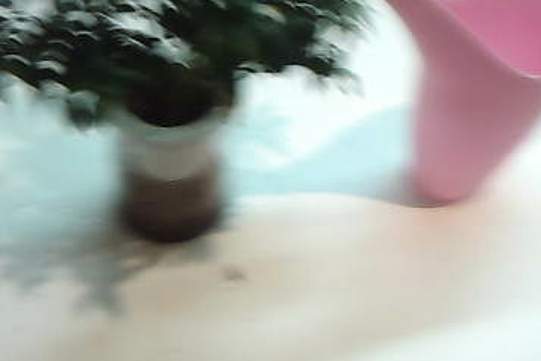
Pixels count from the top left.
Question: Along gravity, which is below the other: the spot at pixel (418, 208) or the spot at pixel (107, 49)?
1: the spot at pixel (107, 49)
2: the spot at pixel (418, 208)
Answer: 2

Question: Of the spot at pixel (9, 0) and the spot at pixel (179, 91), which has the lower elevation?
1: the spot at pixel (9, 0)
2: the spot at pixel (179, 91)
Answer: 2

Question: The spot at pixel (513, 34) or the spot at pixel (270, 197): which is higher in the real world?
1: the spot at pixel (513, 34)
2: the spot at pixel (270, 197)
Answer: 1

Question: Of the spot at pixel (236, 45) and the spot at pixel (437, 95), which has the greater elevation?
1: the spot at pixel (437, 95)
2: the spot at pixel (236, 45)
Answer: 2

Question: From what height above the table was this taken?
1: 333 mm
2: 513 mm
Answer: 2

